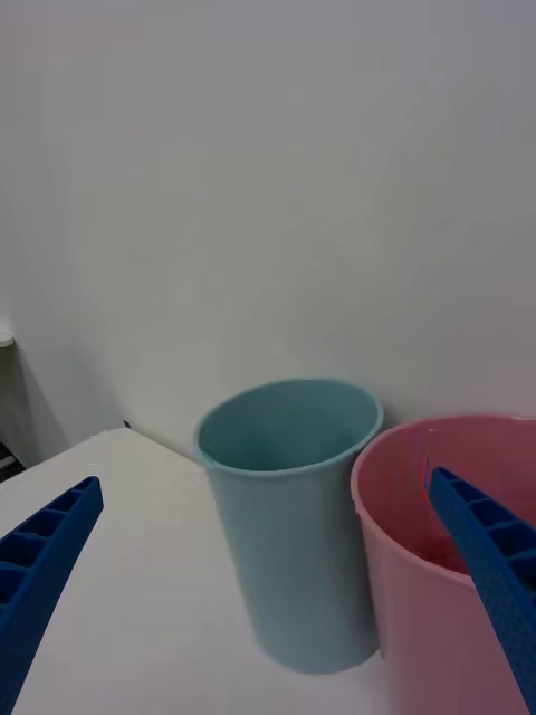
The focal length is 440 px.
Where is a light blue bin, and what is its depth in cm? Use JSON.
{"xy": [289, 536], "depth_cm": 34.2}
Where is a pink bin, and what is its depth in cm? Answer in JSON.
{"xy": [413, 581], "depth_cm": 22.7}
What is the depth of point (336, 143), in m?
0.364
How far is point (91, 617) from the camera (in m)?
0.483
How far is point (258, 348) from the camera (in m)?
0.529
